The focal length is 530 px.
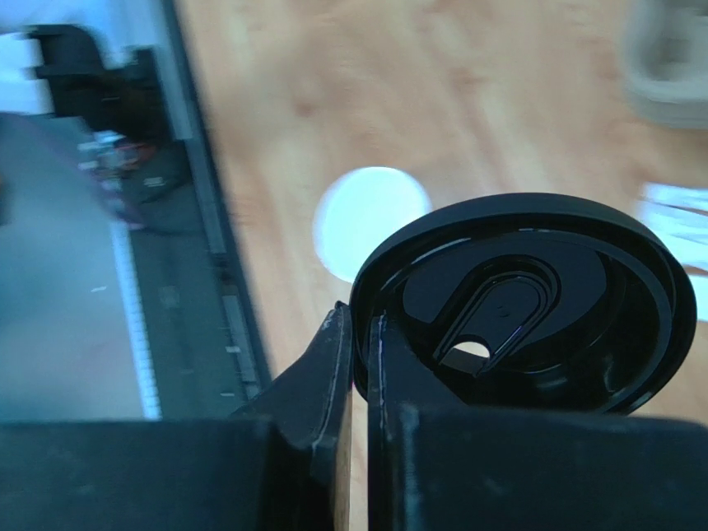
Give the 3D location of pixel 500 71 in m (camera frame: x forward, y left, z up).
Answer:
(0.461, -0.129, 0.170)

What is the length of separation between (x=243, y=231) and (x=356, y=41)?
0.745 ft

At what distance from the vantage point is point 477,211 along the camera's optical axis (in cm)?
12.5

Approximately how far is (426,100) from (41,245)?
54.9 centimetres

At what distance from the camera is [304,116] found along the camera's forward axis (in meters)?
0.55

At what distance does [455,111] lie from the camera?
1.558 feet

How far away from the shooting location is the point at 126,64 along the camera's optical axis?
0.64 m

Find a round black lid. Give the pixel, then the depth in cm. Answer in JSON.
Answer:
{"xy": [526, 304], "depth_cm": 14.7}

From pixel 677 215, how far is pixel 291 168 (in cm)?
35.0

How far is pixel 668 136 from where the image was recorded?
15.46 inches

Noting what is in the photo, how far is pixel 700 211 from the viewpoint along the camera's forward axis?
1.227ft

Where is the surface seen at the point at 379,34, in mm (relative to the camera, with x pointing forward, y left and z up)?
(524, -26, 229)

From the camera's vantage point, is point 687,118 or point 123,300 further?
point 123,300

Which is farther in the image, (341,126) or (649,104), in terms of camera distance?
(341,126)

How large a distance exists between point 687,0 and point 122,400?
0.64m

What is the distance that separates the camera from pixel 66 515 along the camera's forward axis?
3.1cm

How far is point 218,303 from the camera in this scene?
0.56m

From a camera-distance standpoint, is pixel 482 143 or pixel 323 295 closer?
pixel 482 143
